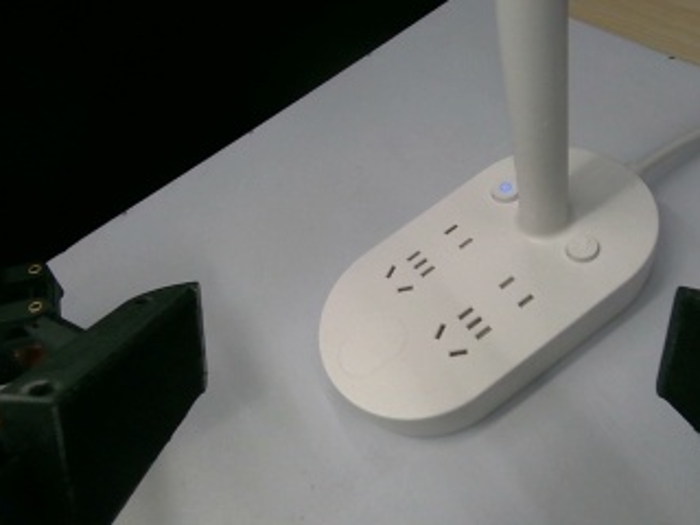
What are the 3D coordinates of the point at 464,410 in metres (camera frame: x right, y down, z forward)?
(0.049, 0.063, 0.199)

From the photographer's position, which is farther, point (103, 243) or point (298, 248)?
point (103, 243)

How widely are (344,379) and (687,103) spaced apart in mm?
263

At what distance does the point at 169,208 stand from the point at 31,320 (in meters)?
0.20

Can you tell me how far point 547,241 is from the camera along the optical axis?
222 millimetres

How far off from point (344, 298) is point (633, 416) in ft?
0.47

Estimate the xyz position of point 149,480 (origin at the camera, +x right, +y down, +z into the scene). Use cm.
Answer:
(-10.8, 11.8, 26.3)

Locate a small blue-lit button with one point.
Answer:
(508,189)

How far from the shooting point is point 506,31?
148 mm

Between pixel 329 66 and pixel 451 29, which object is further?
pixel 329 66

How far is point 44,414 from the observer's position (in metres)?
0.06

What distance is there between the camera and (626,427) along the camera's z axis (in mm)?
193

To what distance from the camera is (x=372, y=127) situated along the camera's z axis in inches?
14.48

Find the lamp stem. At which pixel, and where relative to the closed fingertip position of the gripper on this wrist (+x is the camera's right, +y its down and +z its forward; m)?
[539,108], offset (0.051, -0.062, 0.054)

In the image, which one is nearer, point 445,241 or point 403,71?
point 445,241

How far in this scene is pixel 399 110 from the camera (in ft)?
1.21

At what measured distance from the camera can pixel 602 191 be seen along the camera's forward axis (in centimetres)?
22.7

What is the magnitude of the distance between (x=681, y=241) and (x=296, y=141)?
0.28 metres

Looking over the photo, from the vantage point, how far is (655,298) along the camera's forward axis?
21.8cm
